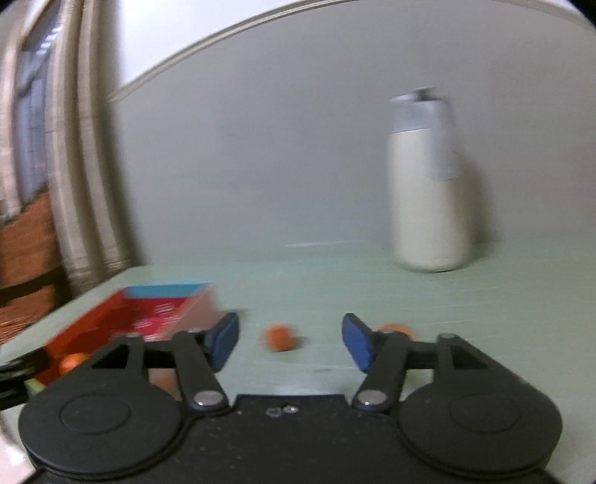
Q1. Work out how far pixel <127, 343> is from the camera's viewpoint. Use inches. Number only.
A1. 3.1

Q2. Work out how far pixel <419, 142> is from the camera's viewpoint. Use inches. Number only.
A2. 13.2

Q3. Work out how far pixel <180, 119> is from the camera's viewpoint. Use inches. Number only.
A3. 23.6

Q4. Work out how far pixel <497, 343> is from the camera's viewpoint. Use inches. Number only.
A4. 8.2

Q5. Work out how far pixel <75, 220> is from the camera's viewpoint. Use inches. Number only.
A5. 25.4

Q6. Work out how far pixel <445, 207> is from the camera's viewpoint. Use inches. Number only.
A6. 13.7

